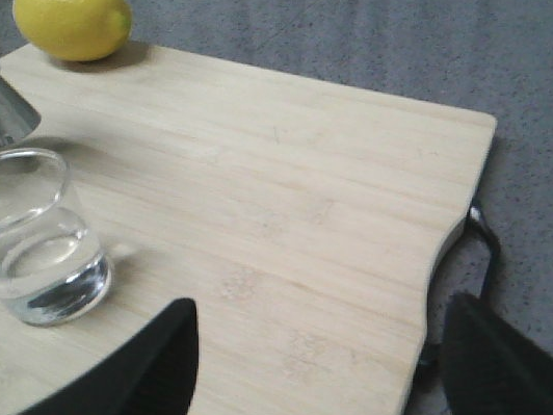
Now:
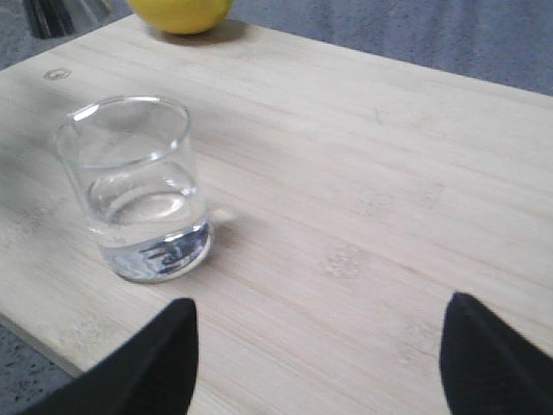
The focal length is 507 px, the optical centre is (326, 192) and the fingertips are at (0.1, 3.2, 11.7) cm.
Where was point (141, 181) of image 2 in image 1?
[33, 230]
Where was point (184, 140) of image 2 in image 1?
[68, 189]
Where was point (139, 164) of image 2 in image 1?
[23, 222]
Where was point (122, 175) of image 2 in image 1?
[11, 231]
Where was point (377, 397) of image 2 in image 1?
[263, 408]
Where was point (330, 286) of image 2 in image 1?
[224, 310]
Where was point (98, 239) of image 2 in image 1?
out of view
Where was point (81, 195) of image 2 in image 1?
out of view
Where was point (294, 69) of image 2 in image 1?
[196, 91]
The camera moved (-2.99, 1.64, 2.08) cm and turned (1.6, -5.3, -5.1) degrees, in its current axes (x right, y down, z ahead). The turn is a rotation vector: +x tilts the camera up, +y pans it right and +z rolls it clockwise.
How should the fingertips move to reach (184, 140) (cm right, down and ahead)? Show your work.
Match in image 1: (68, 189)
Lens distortion: small
Without the rotation = (68, 189) rotated by (-1.6, 5.3, 5.1) degrees = (125, 183)
Parallax in x = 125 - 184 = -59 px
Pixels from centre = 125 - 326 = -201 px
Depth = (focal length · move right - pixels from centre · move ahead) / parallax = (507 · (-2.99) - (-201) · 2.08) / (-59) = (-1515.93 - (-418.08)) / (-59) = -1097.85 / (-59) = 18.6 cm
Right of the camera = (x - centre x) · depth / focal length = (184 - 326) · 18.6 / 507 = -5.2 cm
Down from the camera = (y - centre y) · depth / focal length = (140 - 192) · 18.6 / 507 = -1.9 cm
Offset = (right, down, depth) - fingertips = (-5.2, -1.9, 18.6) - (0.1, 3.2, 11.7) = (-5.3, -5.1, 6.9) cm
Would the fingertips close on that exact spot? no
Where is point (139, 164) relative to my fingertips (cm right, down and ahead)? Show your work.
Match in image 1: (23, 222)
Lens distortion: small
Without the rotation = (23, 222) rotated by (-1.6, 5.3, 5.1) degrees = (81, 211)
Parallax in x = 81 - 139 = -58 px
Pixels from centre = 81 - 326 = -245 px
Depth = (focal length · move right - pixels from centre · move ahead) / parallax = (507 · (-2.99) - (-245) · 2.08) / (-58) = (-1515.93 - (-509.6)) / (-58) = -1006.33 / (-58) = 17.4 cm
Right of the camera = (x - centre x) · depth / focal length = (139 - 326) · 17.4 / 507 = -6.4 cm
Down from the camera = (y - centre y) · depth / focal length = (164 - 192) · 17.4 / 507 = -1.0 cm
Offset = (right, down, depth) - fingertips = (-6.4, -1.0, 17.4) - (0.1, 3.2, 11.7) = (-6.5, -4.2, 5.7) cm
Would the fingertips close on that exact spot? no
